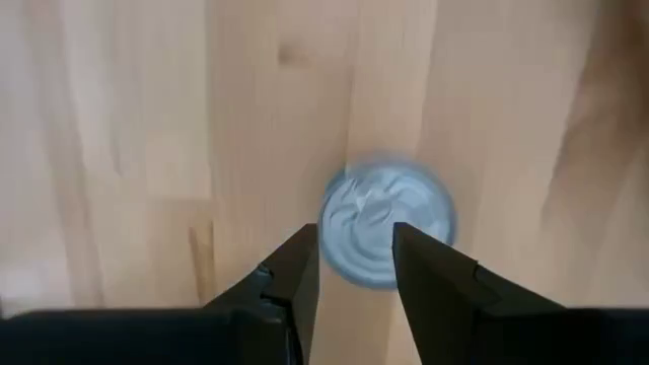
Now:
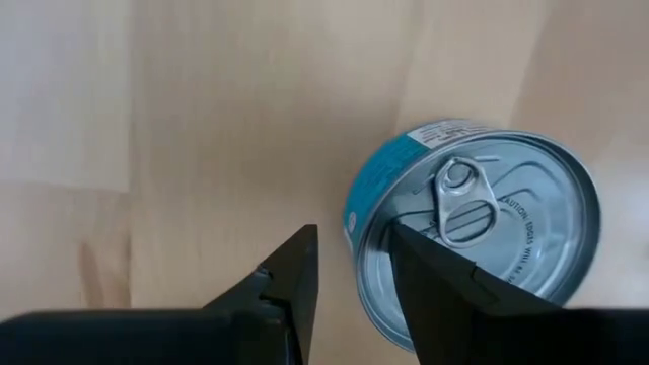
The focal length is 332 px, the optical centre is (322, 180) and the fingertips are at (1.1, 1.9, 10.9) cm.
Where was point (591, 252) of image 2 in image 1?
[454, 226]
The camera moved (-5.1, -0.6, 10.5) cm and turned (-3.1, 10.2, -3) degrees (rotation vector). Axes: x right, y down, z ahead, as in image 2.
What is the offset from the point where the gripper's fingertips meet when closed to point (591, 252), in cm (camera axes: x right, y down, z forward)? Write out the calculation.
In image 1: (454, 226)
Lens distortion: small
With the camera's turn undone = (454, 226) rotated by (3.1, -10.2, 3) degrees = (387, 211)
Shift in x = 387 − 591 = -204 px
Pixels from centre = 387 − 322 = 65 px
Depth = (focal length × move right − pixels from centre × move ahead) ÷ shift = (332 × (-5.1) − 65 × 10.5) ÷ (-204) = (-1693.2 − 682.5) ÷ (-204) = -2375.7 ÷ (-204) = 11.6 cm
Right of the camera ≈ 9.6 cm
Down from the camera ≈ 2.6 cm
From the fingertips = (right, down, depth) − fingertips = (9.6, 2.6, 11.6) − (1.1, 1.9, 10.9) = (8.5, 0.7, 0.7) cm
Between the fingers? no
